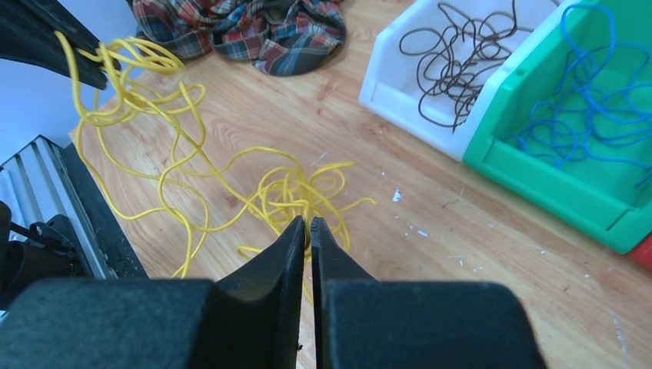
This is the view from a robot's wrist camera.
How much approach distance remains between the fingertips and the white plastic bin at pixel (390, 94)? In m, please. Round it. Use a full sentence.
Moving straight along its axis, the tool tip reaches the level of the white plastic bin at pixel (390, 94) after 0.18 m.
fingertips to the plaid cloth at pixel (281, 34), forward component along the gripper's axis only? In m, please. Round it. Use a full sentence.
The axial distance from the jaws to the plaid cloth is 0.36 m.
By how much should the gripper move forward to bring its tips level with the green plastic bin at pixel (587, 192)? In m, please. Round it. Use a full sentence.
The along-axis distance from the fingertips to the green plastic bin at pixel (587, 192) works out to 0.05 m.
